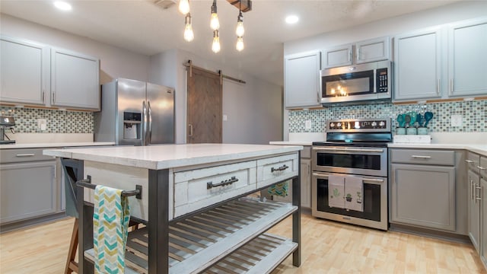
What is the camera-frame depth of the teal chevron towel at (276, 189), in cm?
212.5
